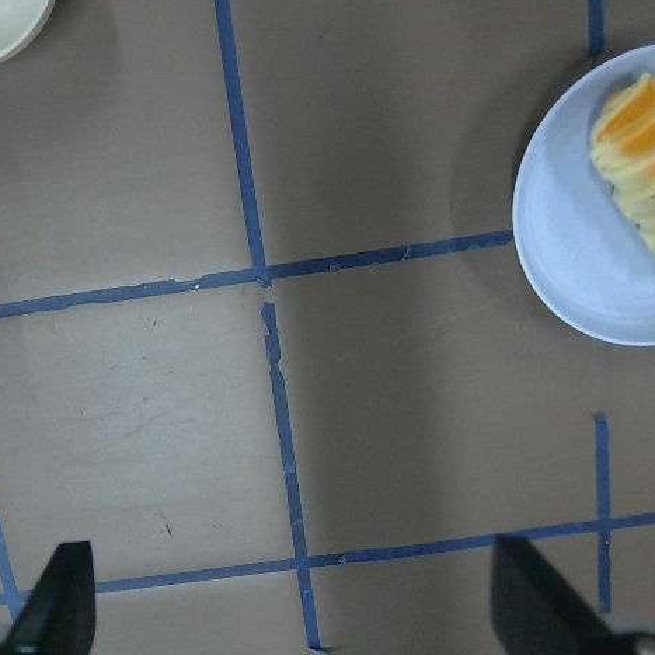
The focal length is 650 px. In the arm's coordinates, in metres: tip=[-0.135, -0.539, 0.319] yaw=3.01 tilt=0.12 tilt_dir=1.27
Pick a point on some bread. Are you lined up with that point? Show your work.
Bread: pixel (636, 132)
Where the gripper would land: (262, 300)
Gap right in the image ~ 0.232 m
Gap up in the image ~ 0.115 m
Image right, in the arm's axes = (cos(yaw), sin(yaw)) = (cos(3.01), sin(3.01)) = (-0.991, 0.131)
Image up, in the arm's axes = (-sin(yaw), cos(yaw)) = (-0.131, -0.991)
Move = gap right * image right + gap up * image up = 0.232 * (-0.991, 0.131) + 0.115 * (-0.131, -0.991) = (-0.245, -0.084) m
Target = tip + move = (-0.135, -0.539) + (-0.245, -0.084) = (-0.380, -0.623) m
Length of the move = sqrt((-0.245)**2 + (-0.084)**2) = 0.259 m
Lined up (within 0.02 m)? 0.259 >= 0.02, so no
